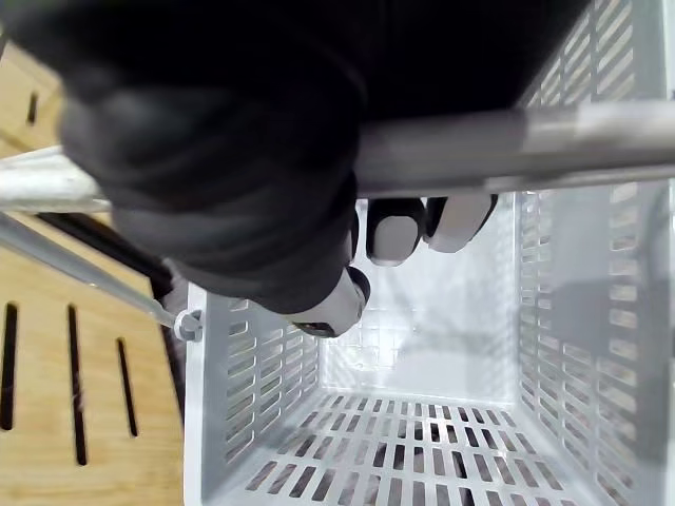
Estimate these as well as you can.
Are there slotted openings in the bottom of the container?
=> Yes, the bottom of the container has many slotted openings.
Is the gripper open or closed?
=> Closed around a bar
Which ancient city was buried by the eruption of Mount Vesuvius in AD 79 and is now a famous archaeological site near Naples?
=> Pompeii
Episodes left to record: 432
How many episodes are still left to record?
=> 432 episodes
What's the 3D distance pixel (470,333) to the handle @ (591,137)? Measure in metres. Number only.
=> 0.315
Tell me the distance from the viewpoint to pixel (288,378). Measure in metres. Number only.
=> 0.301
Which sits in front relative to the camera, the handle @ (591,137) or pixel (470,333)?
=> handle @ (591,137)
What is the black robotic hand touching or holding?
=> A pale, rod-like bar
